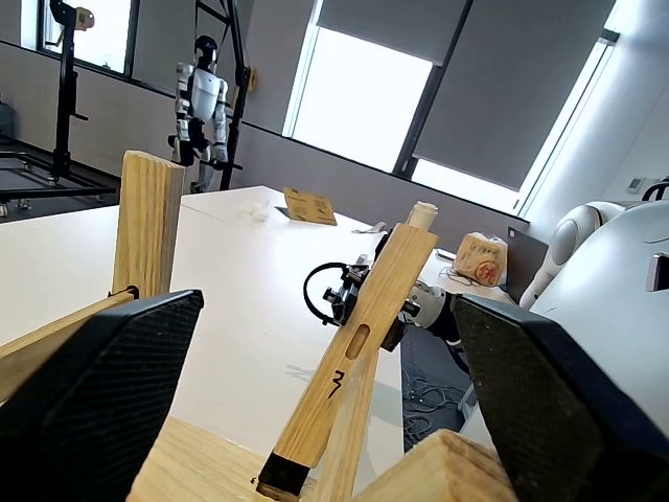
Question: Find the real distance, not the image one, between the point at x=134, y=459 and the point at x=146, y=333. Reply in plain English.
Answer: Close to 2.7cm.

Question: Report the depth value at the point at x=637, y=305. Reply in plain English.
Answer: Close to 14.0cm.

Question: camera to the point at x=482, y=396 distance pls
Reply in plain English.
Answer: Somewhere near 8.1cm.

Question: Of the point at x=240, y=210 and the point at x=146, y=333, which sits deeper in the scene? Reply in plain English.
Answer: The point at x=240, y=210, by depth.

Question: Say the depth of the point at x=134, y=459. Reply in plain English.
Answer: Estimated at 6.8cm.

Question: What's the distance from my viewpoint to the point at x=286, y=240? Reply in plain English.
Answer: 90.3cm or so.

Question: i need the depth for the point at x=140, y=322
Reply in plain English.
Answer: It's about 6.8cm away.

